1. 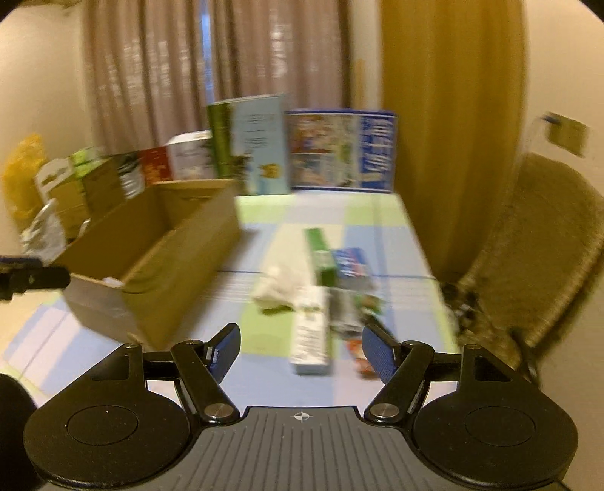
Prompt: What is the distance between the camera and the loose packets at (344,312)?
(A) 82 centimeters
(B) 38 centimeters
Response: B

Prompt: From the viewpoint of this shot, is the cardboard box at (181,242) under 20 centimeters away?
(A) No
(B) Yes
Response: A

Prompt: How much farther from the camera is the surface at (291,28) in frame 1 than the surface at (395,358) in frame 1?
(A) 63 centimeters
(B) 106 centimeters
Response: B

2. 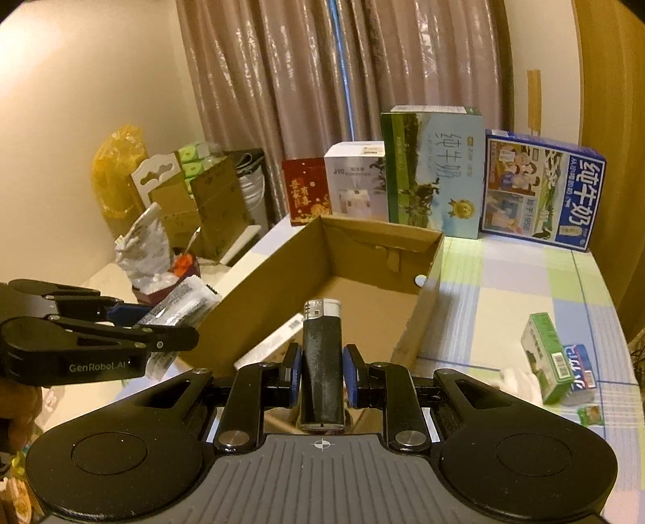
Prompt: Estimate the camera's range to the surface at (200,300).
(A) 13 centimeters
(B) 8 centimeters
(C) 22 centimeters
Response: C

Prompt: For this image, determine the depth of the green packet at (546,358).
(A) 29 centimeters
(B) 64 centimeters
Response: A

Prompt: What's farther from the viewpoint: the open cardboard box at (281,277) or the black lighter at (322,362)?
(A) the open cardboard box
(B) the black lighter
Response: A

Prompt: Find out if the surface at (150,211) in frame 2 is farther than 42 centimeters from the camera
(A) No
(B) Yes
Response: B

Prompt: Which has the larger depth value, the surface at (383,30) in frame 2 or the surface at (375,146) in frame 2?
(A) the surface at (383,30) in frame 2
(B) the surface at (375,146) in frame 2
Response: A

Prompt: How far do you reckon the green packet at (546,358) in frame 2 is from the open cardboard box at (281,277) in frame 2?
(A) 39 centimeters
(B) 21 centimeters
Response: A

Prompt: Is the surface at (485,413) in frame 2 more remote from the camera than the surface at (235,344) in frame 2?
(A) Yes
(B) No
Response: B

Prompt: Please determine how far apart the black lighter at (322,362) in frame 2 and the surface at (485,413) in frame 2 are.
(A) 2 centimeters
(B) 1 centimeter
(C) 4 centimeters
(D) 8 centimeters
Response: D

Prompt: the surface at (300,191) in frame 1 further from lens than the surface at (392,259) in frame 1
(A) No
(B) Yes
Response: B

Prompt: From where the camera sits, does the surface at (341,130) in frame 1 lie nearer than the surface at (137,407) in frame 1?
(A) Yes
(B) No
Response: B

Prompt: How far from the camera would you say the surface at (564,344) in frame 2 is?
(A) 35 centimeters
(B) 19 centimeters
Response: A

